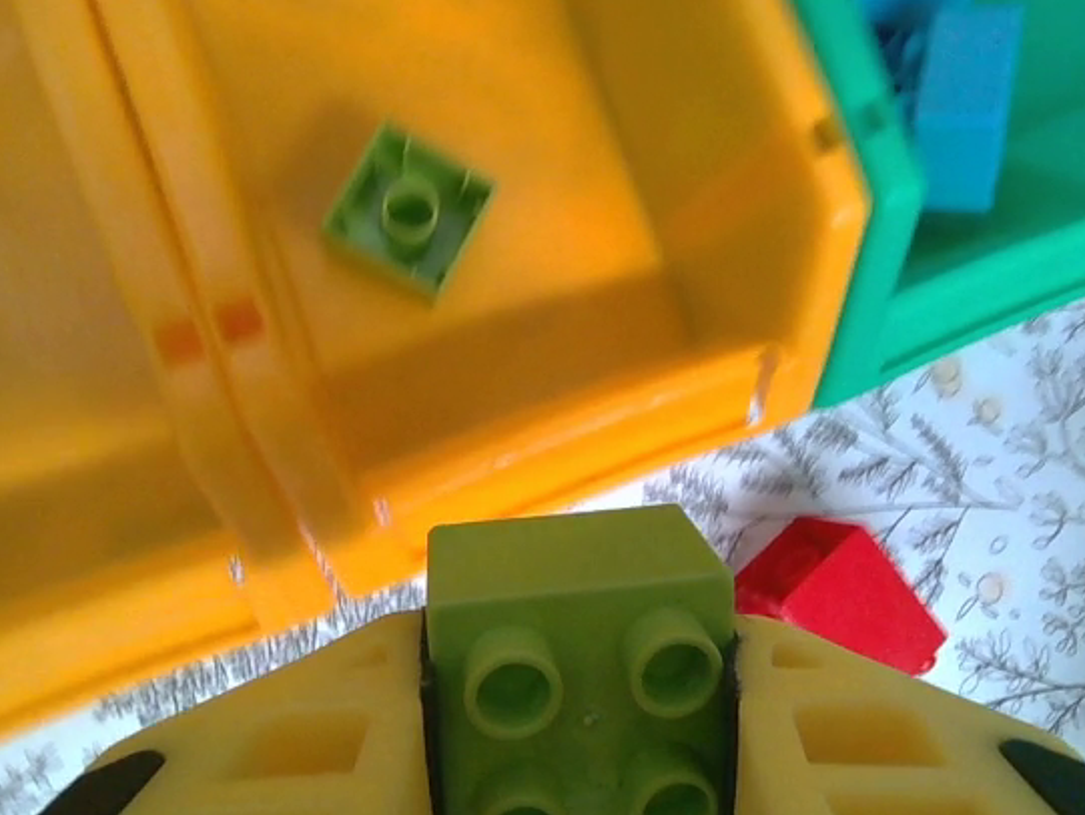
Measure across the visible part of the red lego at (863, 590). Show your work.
Physical size ≈ 4.8 cm
Endpoints: (754, 552), (933, 615)
Size in pixels = sqrt((933 - 754)^2 + (615 - 552)^2) = 190 px
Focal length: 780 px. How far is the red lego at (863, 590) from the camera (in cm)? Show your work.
Distance = focal length * physical size / size in pixels = 780 * 4.8 / 190 = 19.7 cm
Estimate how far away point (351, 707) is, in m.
0.071
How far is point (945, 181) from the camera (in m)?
0.207
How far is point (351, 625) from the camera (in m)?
0.197
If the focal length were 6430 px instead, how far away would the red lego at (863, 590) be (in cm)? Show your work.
Distance = focal length * physical size / size in pixels = 6430 * 4.8 / 190 = 162.4 cm
